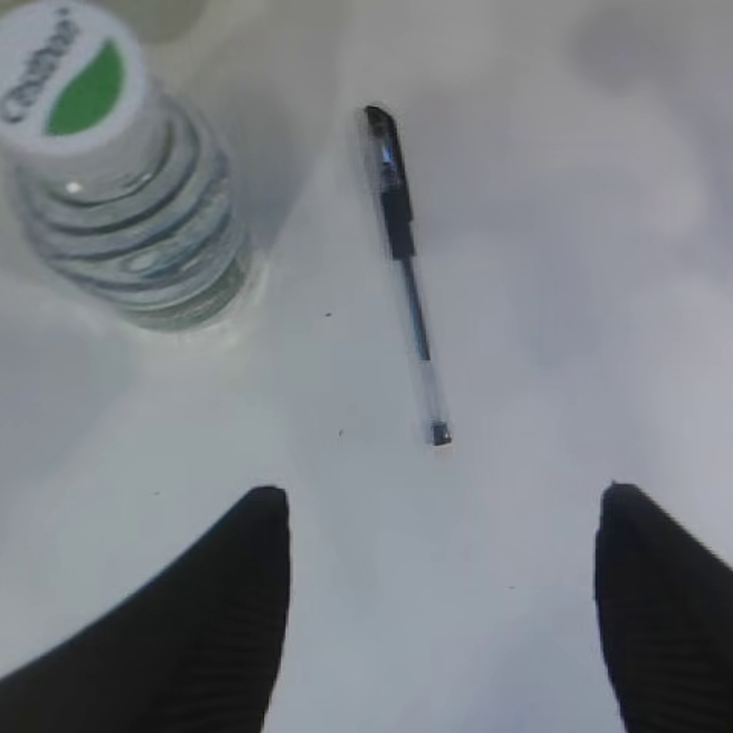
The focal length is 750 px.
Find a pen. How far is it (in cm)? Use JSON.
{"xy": [394, 194], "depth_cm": 33.5}
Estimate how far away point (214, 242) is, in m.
0.209
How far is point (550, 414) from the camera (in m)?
0.344
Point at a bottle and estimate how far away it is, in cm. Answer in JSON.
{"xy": [122, 197], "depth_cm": 17.3}
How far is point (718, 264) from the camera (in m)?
0.369
